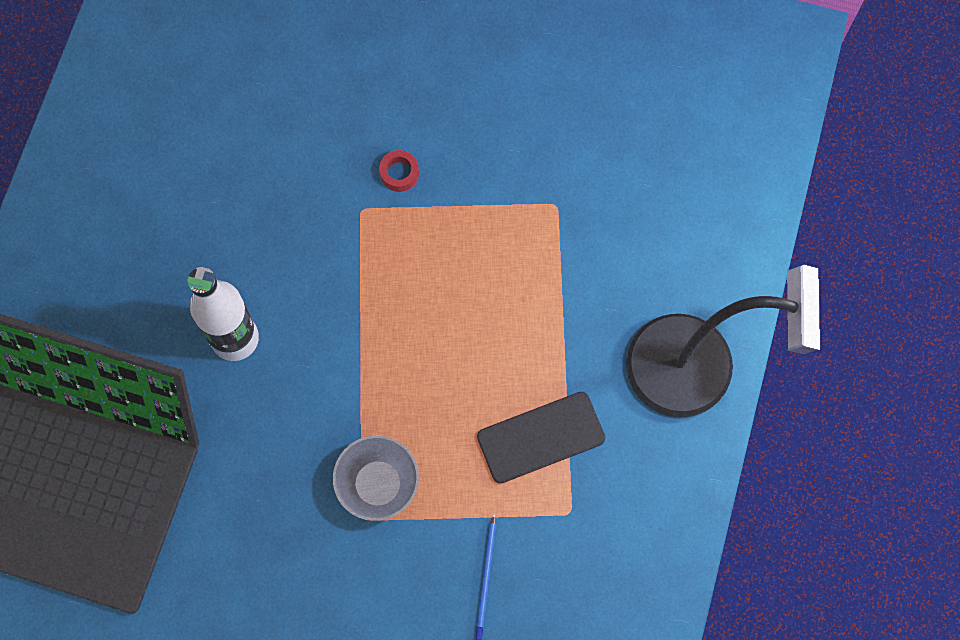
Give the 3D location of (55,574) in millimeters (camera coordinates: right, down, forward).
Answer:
(-501, 300, 1733)

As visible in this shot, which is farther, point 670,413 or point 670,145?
point 670,145

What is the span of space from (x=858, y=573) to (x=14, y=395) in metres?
1.433

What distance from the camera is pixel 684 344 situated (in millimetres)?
1809

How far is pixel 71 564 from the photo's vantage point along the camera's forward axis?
5.697 ft

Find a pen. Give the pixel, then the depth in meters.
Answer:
(485, 579), 1.736 meters

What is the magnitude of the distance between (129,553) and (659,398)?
2.168 ft

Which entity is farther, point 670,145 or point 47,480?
point 670,145

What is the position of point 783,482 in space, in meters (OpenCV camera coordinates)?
(0.522, 0.280, 2.530)

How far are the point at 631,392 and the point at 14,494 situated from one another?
0.755 metres

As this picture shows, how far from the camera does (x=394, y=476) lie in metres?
1.775

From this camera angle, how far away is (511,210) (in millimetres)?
1877

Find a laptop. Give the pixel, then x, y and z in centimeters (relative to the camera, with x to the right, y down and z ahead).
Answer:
[88, 463], at (-47.1, 17.3, 177.0)

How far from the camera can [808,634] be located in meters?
2.457

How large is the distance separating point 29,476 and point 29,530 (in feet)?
0.213

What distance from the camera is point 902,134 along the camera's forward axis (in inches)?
106.94

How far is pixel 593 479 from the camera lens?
1779mm

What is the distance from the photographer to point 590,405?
1796mm
